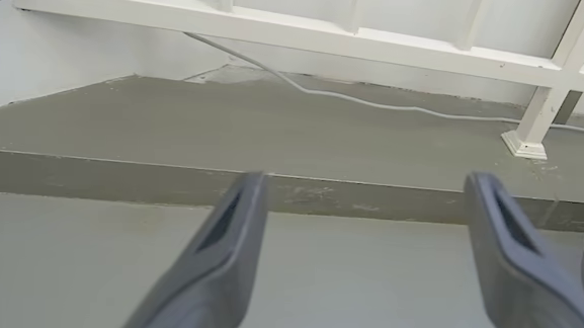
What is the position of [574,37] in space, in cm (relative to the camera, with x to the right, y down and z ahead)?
(46.8, -21.1, 76.9)

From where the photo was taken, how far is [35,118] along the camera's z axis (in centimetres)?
75.5

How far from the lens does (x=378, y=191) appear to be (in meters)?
0.762

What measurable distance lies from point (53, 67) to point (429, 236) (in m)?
0.641

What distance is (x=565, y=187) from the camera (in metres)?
0.826

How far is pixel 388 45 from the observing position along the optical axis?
747 millimetres

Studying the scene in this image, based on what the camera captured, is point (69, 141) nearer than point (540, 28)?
Yes

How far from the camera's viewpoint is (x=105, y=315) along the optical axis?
601 mm

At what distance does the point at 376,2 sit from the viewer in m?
0.819

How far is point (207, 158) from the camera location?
743 mm

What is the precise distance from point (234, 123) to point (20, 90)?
1.034 ft

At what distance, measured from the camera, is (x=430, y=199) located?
0.778 metres

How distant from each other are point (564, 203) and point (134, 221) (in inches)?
27.26

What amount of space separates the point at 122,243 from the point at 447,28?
62.7 centimetres

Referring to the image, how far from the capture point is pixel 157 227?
71.9 centimetres

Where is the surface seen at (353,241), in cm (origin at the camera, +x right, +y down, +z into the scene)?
(9.4, 11.8, 74.8)

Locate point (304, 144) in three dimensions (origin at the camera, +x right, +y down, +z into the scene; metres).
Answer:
(0.020, -0.033, 0.811)

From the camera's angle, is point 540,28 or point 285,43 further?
point 540,28

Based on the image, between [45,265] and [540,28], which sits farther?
[540,28]

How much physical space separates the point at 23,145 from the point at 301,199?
1.275 feet

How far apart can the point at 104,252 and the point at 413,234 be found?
451mm
